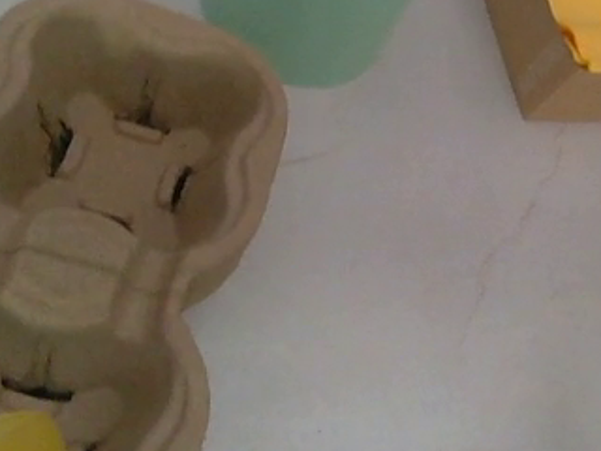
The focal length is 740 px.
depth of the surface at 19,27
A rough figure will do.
about 270 millimetres
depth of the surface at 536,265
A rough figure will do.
about 386 millimetres
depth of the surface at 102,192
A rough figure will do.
about 295 millimetres
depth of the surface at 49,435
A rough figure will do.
about 100 millimetres
